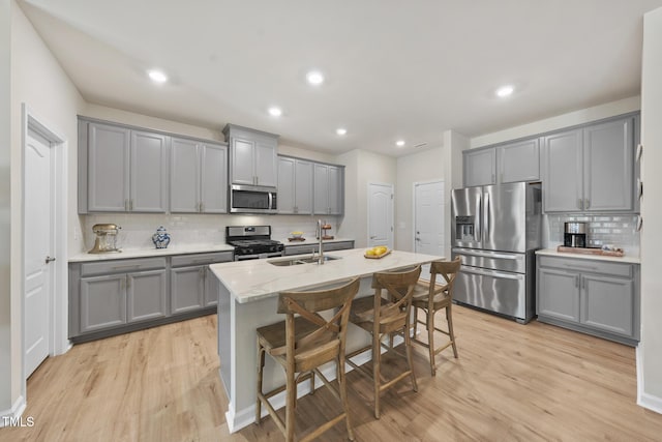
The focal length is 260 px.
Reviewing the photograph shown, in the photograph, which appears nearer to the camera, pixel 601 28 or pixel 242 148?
pixel 601 28

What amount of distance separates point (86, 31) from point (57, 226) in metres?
1.72

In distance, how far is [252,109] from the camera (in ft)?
10.6

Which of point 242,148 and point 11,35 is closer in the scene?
point 11,35

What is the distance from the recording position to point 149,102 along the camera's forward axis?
309cm

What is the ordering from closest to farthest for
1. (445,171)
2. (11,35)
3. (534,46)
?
(11,35), (534,46), (445,171)

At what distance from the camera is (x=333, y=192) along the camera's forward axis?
514 cm

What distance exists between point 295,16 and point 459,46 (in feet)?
4.36

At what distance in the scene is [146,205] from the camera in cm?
323

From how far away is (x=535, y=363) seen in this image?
232cm

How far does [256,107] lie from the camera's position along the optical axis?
10.4ft

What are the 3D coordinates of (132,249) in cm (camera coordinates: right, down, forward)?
(-260, 38, 335)

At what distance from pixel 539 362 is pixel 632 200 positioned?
2.11 meters

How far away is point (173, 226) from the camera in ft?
12.1

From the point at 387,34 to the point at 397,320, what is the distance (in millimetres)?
2147

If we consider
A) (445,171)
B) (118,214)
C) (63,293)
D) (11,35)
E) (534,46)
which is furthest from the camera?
(445,171)

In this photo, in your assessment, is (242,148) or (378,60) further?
(242,148)

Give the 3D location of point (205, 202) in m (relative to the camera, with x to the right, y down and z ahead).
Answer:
(-1.79, -0.27, 3.63)

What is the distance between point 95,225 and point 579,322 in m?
5.68

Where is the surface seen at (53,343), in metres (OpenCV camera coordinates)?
(-2.61, 1.15, 2.40)

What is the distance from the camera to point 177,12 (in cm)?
176

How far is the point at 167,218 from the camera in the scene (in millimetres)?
3635

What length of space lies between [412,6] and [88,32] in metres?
2.41
